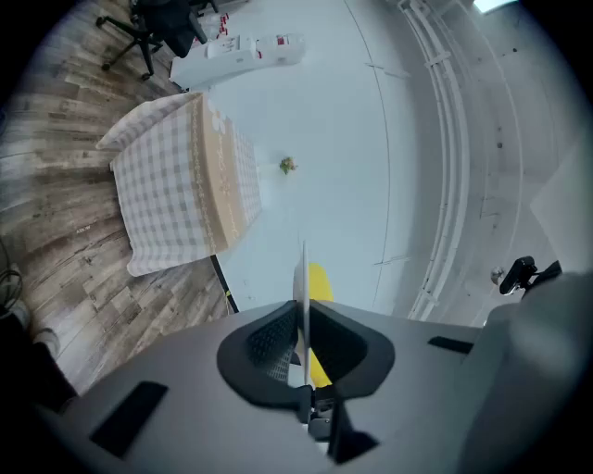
Operator: How far is it from point (274, 106) over to point (259, 224)? (Unit: centimetres)
Robot: approx. 113 cm
Operator: How far is it from point (296, 202) over to point (371, 292)? (Unit: centimetres)
Robot: approx. 155 cm
Operator: How far is it from point (320, 152) over to point (262, 169)? (Unit: centimetres)
Robot: approx. 55 cm
